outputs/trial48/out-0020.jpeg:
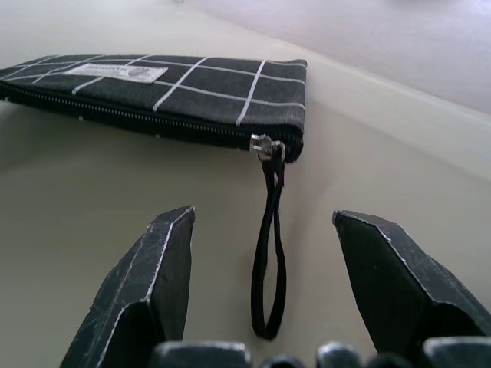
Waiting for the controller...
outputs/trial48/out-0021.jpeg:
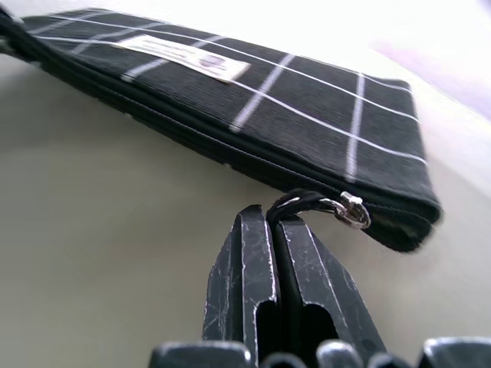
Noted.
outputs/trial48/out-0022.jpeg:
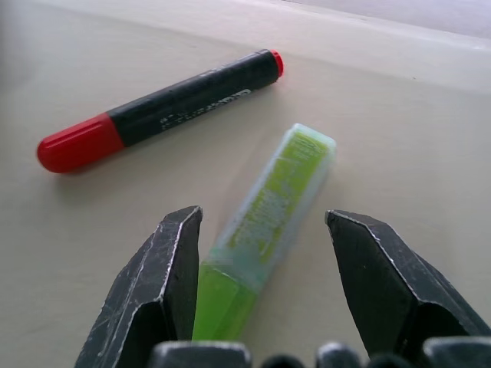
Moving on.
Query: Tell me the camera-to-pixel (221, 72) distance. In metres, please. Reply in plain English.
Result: I'd estimate 0.158 m.
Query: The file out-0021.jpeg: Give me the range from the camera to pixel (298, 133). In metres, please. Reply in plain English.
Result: About 0.120 m from the camera.
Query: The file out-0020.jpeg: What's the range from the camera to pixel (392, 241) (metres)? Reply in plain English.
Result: It's about 0.070 m away.
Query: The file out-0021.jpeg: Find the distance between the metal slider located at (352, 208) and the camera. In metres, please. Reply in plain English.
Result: Looks like 0.095 m.
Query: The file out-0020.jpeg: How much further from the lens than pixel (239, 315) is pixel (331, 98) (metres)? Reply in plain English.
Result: Depth difference is 0.114 m.
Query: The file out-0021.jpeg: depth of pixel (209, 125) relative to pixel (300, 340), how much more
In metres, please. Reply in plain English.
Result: 0.062 m, approximately.
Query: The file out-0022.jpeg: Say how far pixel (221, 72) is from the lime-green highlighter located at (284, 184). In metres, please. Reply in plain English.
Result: 0.072 m
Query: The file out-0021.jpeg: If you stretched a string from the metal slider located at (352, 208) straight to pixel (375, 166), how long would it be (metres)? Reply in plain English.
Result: About 0.028 m, straight-line.
